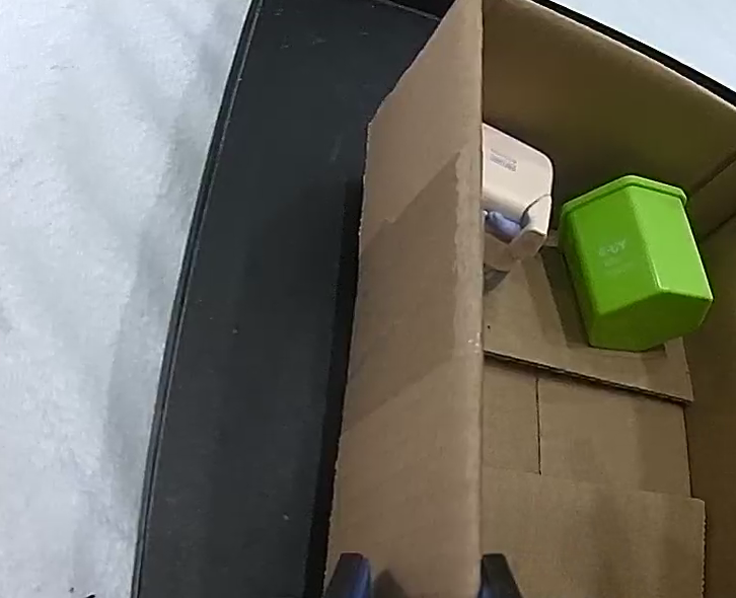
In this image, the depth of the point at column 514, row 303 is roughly 11 inches.
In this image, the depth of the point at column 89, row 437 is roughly 8 inches.
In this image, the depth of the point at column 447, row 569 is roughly 5 inches.
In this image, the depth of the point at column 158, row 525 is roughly 8 inches.
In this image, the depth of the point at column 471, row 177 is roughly 7 inches.
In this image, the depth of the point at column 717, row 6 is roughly 20 inches.
